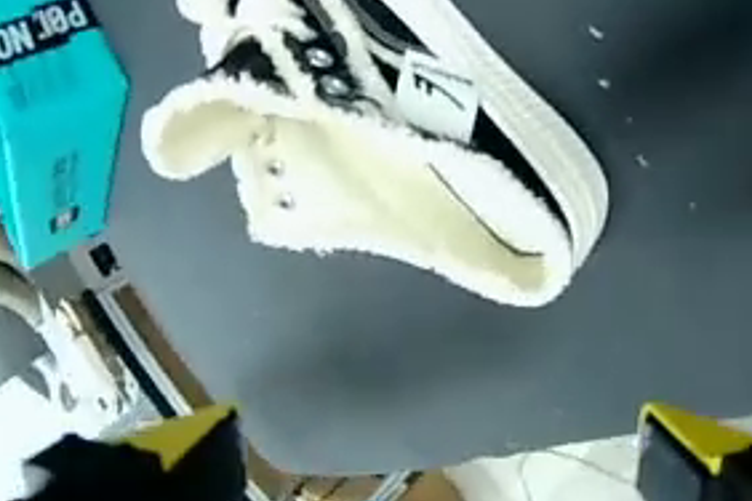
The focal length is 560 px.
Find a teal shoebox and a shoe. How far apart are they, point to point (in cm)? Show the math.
Teal shoebox: pixel (44, 86), depth ≈ 44.0 cm
Shoe: pixel (377, 131), depth ≈ 20.4 cm
Gap across the image ≈ 36.7 cm
Depth gap = 44.0 - 20.4 = 23.6 cm
Total distance = √(gap across the image² + depth gap²) = √(36.7² + 23.6²) = 43.6 cm
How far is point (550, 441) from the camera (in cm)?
36.1
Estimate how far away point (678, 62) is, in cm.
21.0
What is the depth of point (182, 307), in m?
0.672
